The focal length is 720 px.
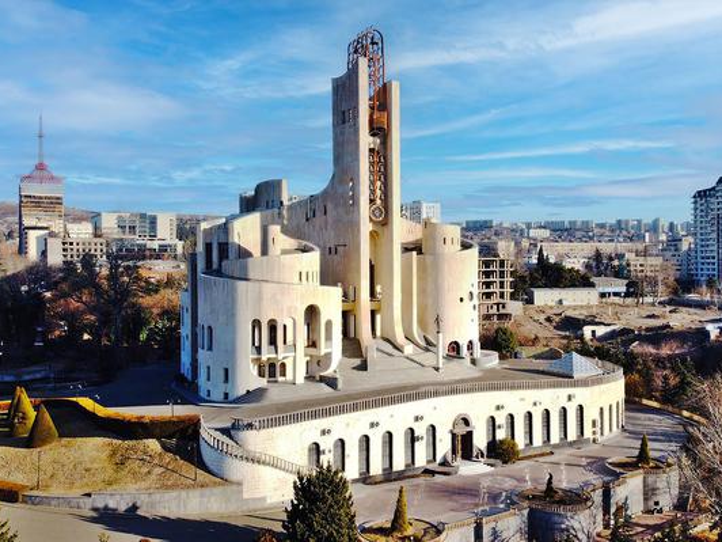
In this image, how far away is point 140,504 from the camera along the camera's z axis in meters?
33.7

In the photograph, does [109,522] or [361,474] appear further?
[361,474]

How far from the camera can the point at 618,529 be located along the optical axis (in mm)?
35051

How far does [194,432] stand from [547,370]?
27.8 meters

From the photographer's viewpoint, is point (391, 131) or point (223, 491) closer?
point (223, 491)

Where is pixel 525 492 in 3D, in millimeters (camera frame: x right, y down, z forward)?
(8850, 11871, 38590)

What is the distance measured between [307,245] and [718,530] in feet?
102

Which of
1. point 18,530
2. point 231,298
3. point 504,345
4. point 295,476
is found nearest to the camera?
point 18,530

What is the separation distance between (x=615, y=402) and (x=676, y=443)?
5.10m

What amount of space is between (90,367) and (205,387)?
2654 centimetres

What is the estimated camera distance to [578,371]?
2007 inches

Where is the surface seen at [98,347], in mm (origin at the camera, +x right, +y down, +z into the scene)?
(-26405, 7642, 73136)

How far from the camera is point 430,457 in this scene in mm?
44396

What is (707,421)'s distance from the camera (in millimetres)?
46273

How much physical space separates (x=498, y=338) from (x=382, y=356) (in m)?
27.4

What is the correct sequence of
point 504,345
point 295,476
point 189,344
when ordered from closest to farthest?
point 295,476, point 189,344, point 504,345

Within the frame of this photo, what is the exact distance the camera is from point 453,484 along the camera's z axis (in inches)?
1627

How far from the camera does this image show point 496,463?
148 feet

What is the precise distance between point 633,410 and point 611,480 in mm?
20367

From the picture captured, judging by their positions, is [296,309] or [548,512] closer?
[548,512]

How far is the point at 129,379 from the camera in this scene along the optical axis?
57952 millimetres

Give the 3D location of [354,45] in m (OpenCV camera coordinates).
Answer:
(-0.49, -18.01, 57.74)

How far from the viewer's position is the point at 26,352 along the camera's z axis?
7378 centimetres
